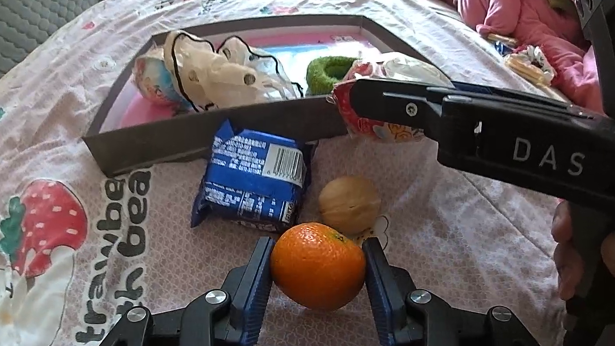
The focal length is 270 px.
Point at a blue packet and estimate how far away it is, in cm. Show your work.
Position in the image: (255, 180)
Endpoints: (205, 172), (301, 202)
Apparent size = √((301 - 205)² + (202 - 172)²) = 101 px
Physical size ≈ 5.4 cm
Distance = focal length · physical size / apparent size = 270 · 5.4 / 101 = 14.4 cm
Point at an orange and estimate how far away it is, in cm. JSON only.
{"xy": [317, 267], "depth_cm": 9.4}
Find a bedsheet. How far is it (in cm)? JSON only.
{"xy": [482, 258], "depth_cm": 14.5}
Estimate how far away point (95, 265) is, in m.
0.115
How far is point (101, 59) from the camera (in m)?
0.268
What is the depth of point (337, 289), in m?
0.094
